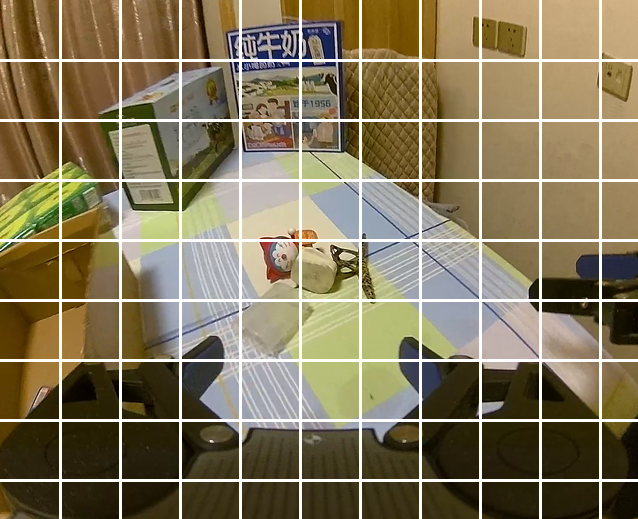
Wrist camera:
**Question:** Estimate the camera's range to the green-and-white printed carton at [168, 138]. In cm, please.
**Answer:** 45.3 cm

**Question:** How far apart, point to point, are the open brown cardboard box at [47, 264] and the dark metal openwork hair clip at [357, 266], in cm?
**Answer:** 40.6 cm

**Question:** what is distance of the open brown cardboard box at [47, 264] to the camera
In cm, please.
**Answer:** 30.7 cm

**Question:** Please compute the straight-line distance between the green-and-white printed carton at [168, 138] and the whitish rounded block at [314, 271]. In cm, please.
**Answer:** 32.4 cm

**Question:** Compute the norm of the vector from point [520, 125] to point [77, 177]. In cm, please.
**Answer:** 103.8 cm

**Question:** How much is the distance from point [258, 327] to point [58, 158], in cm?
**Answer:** 136.6 cm

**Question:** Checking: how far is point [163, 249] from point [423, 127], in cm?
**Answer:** 76.8 cm

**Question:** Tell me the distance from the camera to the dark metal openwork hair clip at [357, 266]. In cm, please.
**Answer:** 40.1 cm

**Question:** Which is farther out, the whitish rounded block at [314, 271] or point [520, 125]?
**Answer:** point [520, 125]

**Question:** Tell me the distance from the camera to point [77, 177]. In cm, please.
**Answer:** 47.0 cm

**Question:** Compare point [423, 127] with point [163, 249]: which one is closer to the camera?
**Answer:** point [163, 249]

